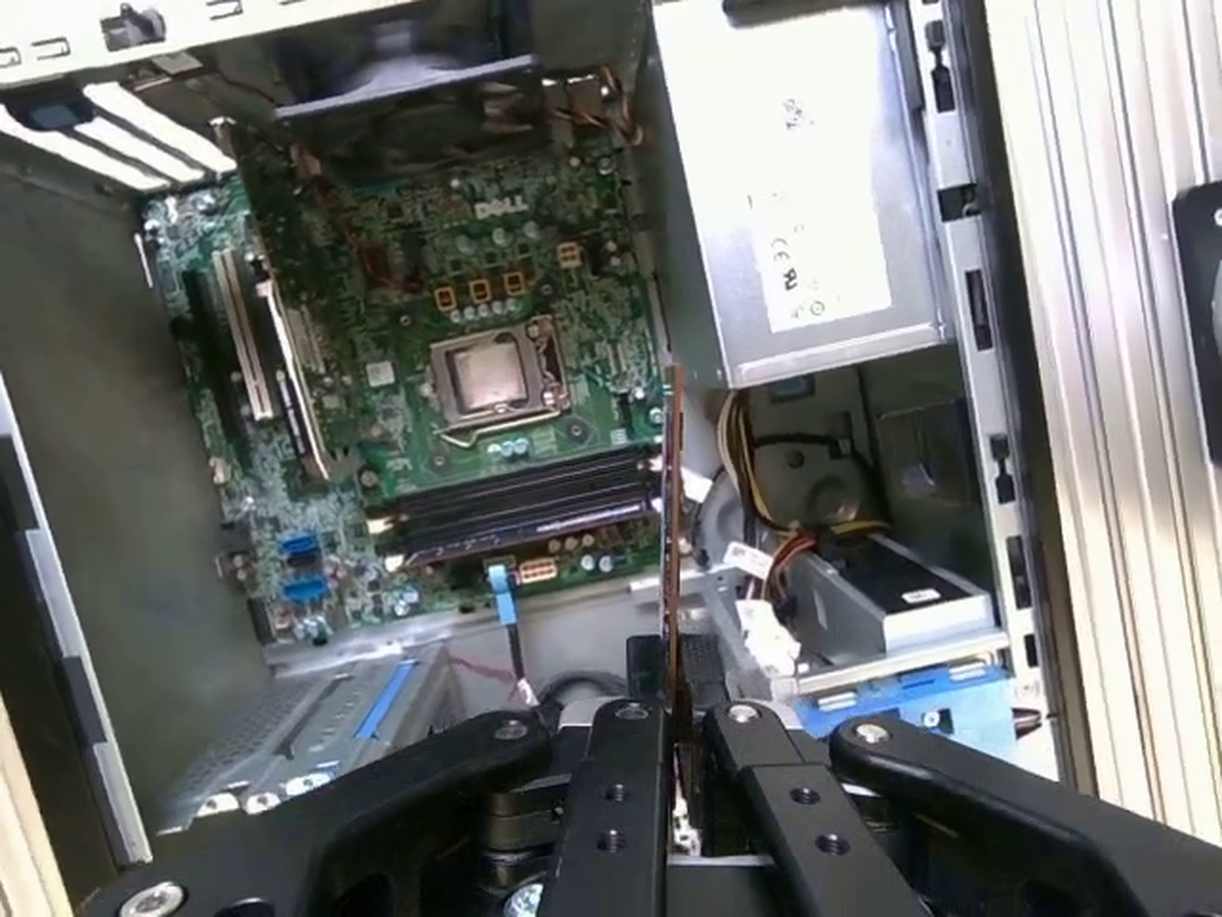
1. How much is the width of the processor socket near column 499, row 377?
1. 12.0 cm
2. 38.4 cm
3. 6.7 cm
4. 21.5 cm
3. 6.7 cm
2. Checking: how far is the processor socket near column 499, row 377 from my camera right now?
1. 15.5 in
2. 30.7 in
1. 15.5 in
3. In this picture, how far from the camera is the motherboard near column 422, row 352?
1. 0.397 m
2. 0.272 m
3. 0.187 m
1. 0.397 m
